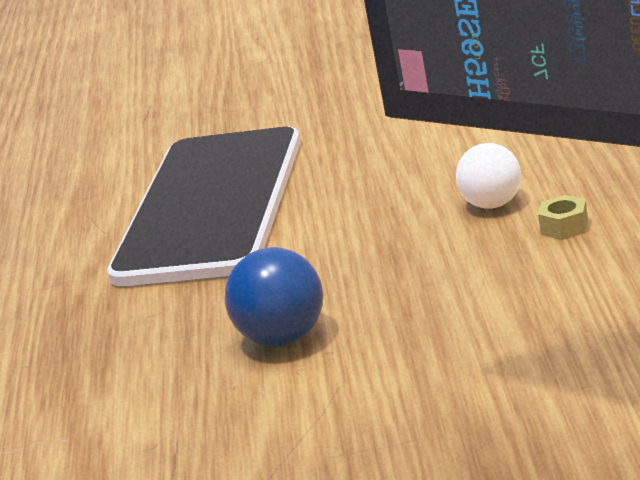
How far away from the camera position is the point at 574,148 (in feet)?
2.490

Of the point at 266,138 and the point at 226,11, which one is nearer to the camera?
the point at 266,138

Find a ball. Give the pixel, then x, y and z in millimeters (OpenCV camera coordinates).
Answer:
(488, 176), at (74, -28, 702)

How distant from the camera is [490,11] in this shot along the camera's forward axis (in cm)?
50.4

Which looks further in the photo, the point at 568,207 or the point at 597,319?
the point at 568,207

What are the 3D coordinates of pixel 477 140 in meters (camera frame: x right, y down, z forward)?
(0.077, -0.049, 0.788)

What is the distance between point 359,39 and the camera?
0.943 m

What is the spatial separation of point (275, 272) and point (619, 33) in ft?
0.647

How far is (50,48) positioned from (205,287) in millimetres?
382

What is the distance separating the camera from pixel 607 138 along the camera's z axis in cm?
50.1

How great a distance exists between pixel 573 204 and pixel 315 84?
243 mm

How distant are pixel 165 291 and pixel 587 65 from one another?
275 millimetres

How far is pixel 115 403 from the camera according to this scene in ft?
2.078

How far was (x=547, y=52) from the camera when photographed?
49.8 centimetres

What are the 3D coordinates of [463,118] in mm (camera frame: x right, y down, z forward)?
(48, -40, 532)

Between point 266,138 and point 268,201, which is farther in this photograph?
point 266,138

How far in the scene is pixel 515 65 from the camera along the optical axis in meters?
0.508

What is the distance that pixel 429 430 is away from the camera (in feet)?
1.891
